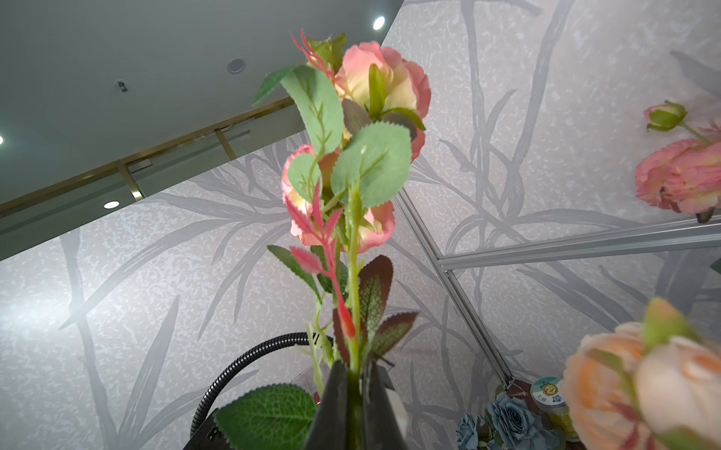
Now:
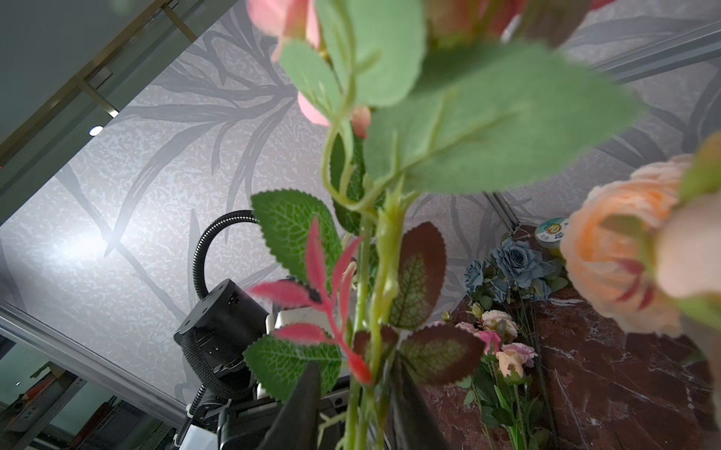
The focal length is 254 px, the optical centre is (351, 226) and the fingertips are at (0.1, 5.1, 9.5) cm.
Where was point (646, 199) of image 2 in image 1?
[631, 354]
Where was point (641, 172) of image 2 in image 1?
[623, 328]
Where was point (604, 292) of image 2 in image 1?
[608, 447]
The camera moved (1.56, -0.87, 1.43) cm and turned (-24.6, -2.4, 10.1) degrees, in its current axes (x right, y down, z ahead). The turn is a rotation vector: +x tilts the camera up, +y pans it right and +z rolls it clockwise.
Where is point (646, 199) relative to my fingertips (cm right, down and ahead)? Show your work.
In image 1: (631, 354)
Lens distortion: small
With the camera's turn undone = (631, 354) rotated by (24.6, 2.4, -10.1) degrees = (641, 190)
Shift in y = 190 - 199 = -9 px, too small to triangulate
Estimated depth ~ 10.8 cm
Right of the camera = (x - centre x) * depth / focal length = (646 - 351) * 10.8 / 254 = 12.5 cm
Down from the camera = (y - centre y) * depth / focal length = (199 - 226) * 10.8 / 254 = -1.1 cm
Offset = (right, down, depth) - fingertips = (12.5, -1.1, 10.8) - (0.1, 5.1, 9.5) = (12.4, -6.2, 1.3) cm
Would closing now pinch that exact spot? no
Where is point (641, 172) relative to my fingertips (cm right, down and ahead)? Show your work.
In image 1: (623, 328)
Lens distortion: small
With the camera's turn undone = (623, 328) rotated by (24.6, 2.4, -10.1) degrees = (640, 167)
Shift in y = 167 - 172 = -5 px, too small to triangulate
Estimated depth ~ 11.9 cm
Right of the camera ~ 13.7 cm
Down from the camera ~ -2.4 cm
Offset = (right, down, depth) - fingertips = (13.7, -2.4, 11.9) - (0.1, 5.1, 9.5) = (13.6, -7.5, 2.4) cm
Would closing now pinch that exact spot? no
